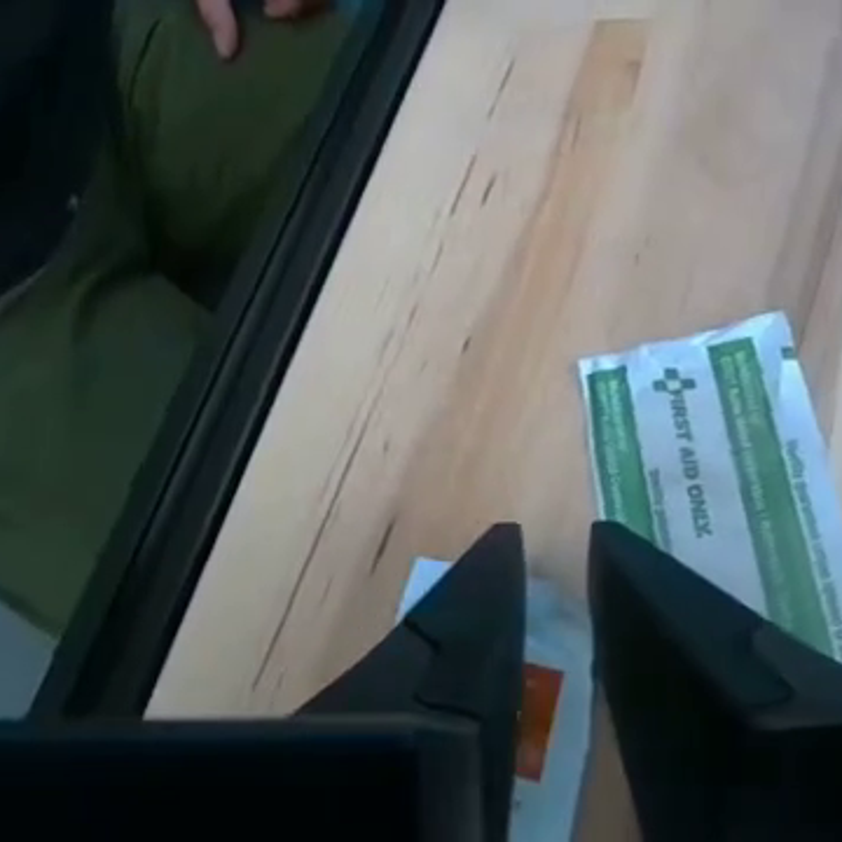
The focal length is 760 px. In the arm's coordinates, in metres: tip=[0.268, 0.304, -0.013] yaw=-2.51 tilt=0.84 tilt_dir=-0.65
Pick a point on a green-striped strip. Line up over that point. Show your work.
Green-striped strip: at (794, 604)
Where the gripper would land: (566, 547)
Error right in the picture: about 0.030 m
Error up in the picture: about -0.010 m
Picture right, in the arm's axes = (cos(yaw), sin(yaw)) = (cos(-2.51), sin(-2.51)) = (-0.807, -0.590)
Picture up, in the arm's axes = (-sin(yaw), cos(yaw)) = (0.590, -0.807)
Move = error right * picture right + error up * picture up = 0.030 * (-0.807, -0.590) + (-0.010) * (0.590, -0.807) = (-0.030, -0.010) m
Target = tip + move = (0.268, 0.304) + (-0.030, -0.010) = (0.238, 0.294) m
Distance to move = sqrt((-0.030)^2 + (-0.010)^2) = 0.032 m
Already lined up (within 0.02 m)? 0.032 >= 0.02, so no
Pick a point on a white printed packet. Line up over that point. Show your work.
White printed packet: at (705, 440)
Where the gripper would land: (566, 547)
Error right in the picture: about 0.021 m
Error up in the picture: about 0.013 m
Picture right, in the arm's axes = (cos(yaw), sin(yaw)) = (cos(-2.51), sin(-2.51)) = (-0.807, -0.590)
Picture up, in the arm's axes = (-sin(yaw), cos(yaw)) = (0.590, -0.807)
Move = error right * picture right + error up * picture up = 0.021 * (-0.807, -0.590) + 0.013 * (0.590, -0.807) = (-0.009, -0.023) m
Target = tip + move = (0.268, 0.304) + (-0.009, -0.023) = (0.259, 0.281) m
Distance to move = sqrt((-0.009)^2 + (-0.023)^2) = 0.025 m
Already lined up (within 0.02 m)? 0.025 >= 0.02, so no
